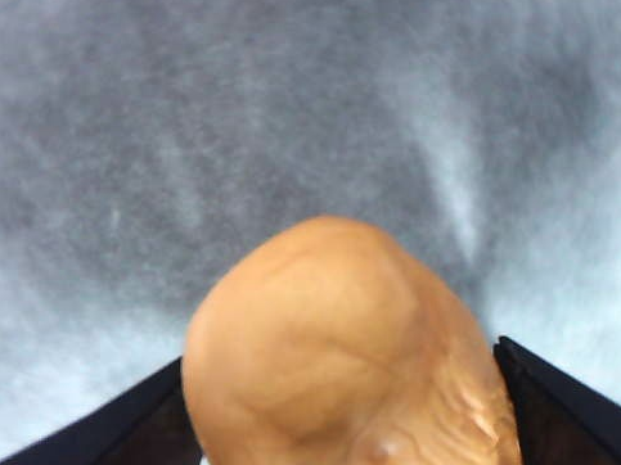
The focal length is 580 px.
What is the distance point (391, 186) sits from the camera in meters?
0.138

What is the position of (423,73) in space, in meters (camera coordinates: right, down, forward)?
(0.026, -0.036, 0.131)

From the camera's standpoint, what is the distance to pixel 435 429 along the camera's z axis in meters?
0.091

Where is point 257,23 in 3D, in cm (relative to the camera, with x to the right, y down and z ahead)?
(-1.1, -4.5, 12.7)

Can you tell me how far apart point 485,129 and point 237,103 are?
58 millimetres

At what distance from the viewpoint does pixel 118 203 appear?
0.137m

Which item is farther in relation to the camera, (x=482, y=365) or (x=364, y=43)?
(x=364, y=43)

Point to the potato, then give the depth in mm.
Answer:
(354, 394), 90 mm

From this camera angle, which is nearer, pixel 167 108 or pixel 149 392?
pixel 149 392

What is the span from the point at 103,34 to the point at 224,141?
0.032 metres

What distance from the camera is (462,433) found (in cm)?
9.2

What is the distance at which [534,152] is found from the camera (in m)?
0.137

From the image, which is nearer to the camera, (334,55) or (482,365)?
(482,365)

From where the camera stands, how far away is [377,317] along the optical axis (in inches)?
3.65

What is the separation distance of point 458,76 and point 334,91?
0.093 ft

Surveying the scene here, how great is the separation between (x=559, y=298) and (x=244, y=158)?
3.47 inches

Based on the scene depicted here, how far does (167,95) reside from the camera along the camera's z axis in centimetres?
13.1

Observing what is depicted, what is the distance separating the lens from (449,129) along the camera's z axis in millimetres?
135
